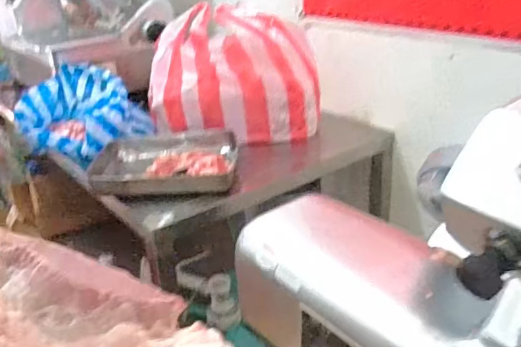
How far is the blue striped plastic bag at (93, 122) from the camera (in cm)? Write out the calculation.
Edge pixels: (25, 141), (126, 88)
Real span ≈ 29.1 cm
Span in pixels = √((126 - 25)² + (141 - 88)²) = 114 px
Focal length ≈ 510 px
Depth = focal length · real span / span in pixels = 510 · 29.1 / 114 = 130.2 cm
